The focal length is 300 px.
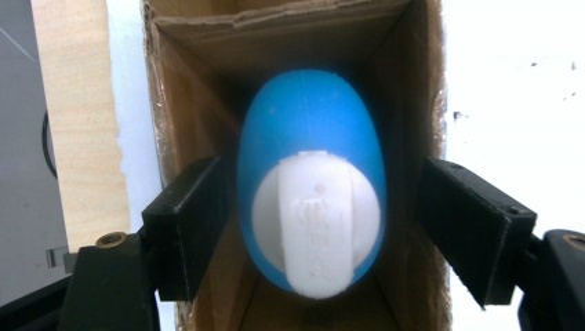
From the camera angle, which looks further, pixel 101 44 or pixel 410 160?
pixel 101 44

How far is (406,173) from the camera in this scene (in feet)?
0.391

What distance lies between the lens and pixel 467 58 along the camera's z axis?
9.95 inches

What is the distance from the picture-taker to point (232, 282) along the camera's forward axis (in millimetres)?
163

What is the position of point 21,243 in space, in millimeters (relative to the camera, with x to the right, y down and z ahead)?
(-984, 282, 1078)

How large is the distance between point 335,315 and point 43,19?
38.2 cm

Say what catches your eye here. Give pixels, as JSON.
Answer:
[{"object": "blue bottle", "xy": [311, 138]}]

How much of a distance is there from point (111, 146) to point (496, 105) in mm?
360

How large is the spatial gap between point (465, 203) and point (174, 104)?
0.101 m

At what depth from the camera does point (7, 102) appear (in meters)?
1.043

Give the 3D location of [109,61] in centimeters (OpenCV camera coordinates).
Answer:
(-17.9, -10.2, 29.1)

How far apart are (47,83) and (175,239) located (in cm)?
33.8

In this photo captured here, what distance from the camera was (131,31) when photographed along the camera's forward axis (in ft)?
0.922

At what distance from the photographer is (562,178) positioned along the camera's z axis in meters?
0.254

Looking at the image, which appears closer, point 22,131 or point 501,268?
point 501,268

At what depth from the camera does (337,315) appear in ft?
0.582

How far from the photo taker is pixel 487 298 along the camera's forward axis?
0.069m

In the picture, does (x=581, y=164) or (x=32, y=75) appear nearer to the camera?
(x=581, y=164)
